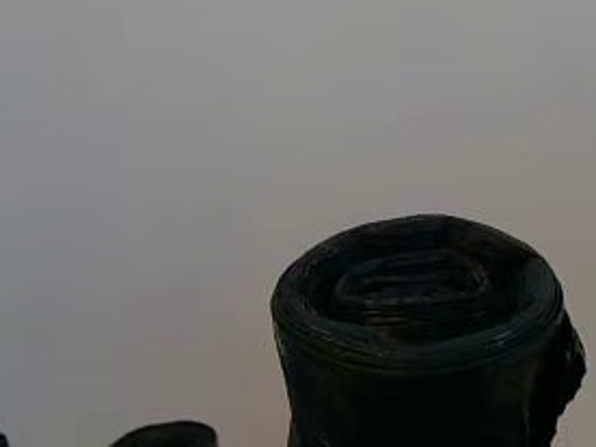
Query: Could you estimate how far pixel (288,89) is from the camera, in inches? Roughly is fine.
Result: 18
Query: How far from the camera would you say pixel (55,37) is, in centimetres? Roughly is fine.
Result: 50
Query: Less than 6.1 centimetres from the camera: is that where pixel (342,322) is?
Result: No
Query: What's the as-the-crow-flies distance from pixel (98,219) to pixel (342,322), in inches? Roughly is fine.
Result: 17
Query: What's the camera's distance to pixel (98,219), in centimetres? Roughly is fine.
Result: 53
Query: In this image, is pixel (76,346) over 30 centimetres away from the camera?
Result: Yes
